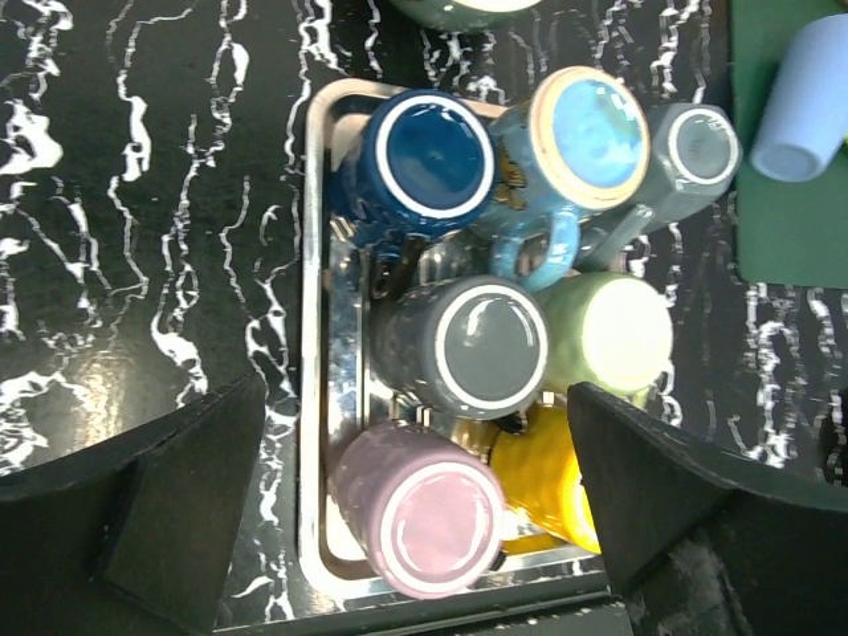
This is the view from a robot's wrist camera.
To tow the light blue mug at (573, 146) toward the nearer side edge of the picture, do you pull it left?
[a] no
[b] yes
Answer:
a
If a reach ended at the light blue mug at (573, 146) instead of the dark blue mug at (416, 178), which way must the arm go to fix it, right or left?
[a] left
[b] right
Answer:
a
